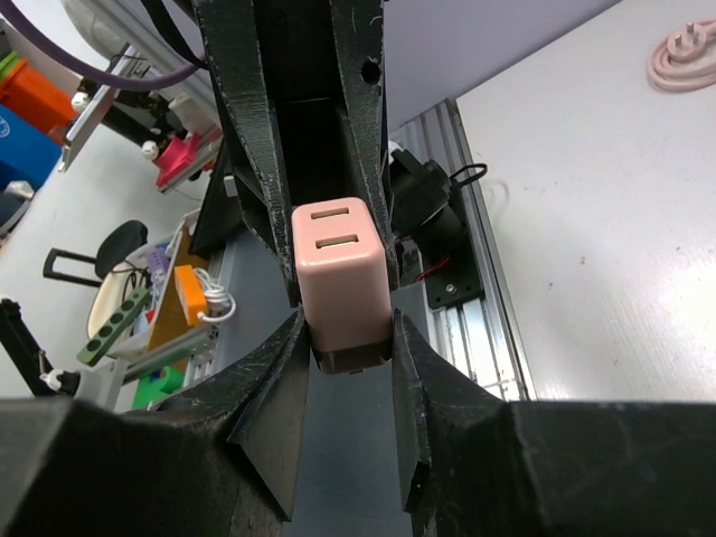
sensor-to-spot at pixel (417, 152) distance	0.720 m
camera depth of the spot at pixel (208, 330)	0.785 m
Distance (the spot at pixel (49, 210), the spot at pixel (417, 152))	2.222 m
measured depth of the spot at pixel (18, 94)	2.310 m
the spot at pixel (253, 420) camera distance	0.040 m
